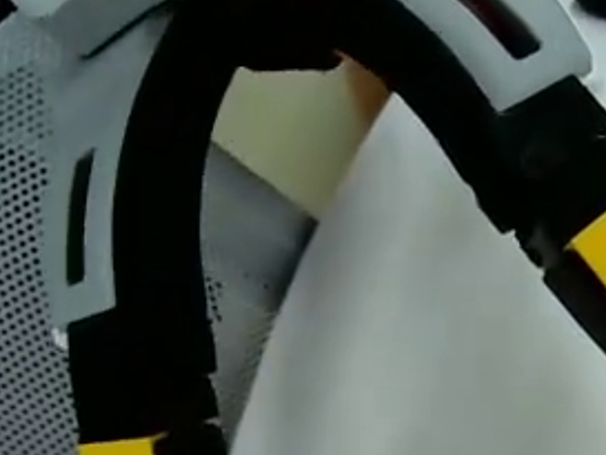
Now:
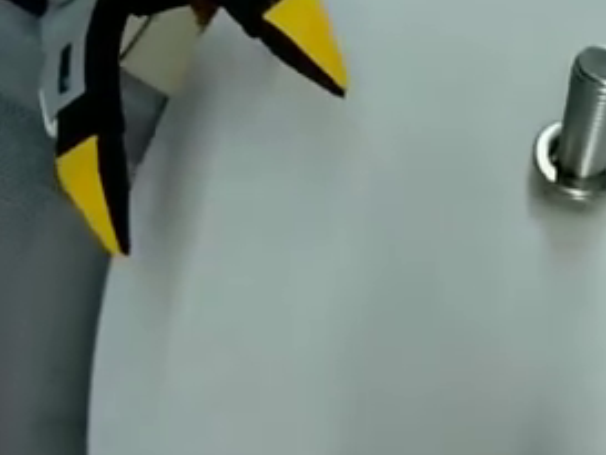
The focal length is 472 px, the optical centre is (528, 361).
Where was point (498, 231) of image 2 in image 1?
out of view
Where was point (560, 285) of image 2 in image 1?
out of view
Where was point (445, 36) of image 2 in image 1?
out of view
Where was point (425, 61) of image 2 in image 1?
out of view
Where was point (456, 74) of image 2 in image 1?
out of view
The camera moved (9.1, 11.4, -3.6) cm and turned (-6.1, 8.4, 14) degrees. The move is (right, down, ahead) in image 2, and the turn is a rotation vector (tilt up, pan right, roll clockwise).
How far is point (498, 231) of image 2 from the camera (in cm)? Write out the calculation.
In image 1: out of view, so can't triangulate
Depth ≈ 17.6 cm
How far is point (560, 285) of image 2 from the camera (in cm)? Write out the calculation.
In image 1: out of view, so can't triangulate
Depth ≈ 17.3 cm
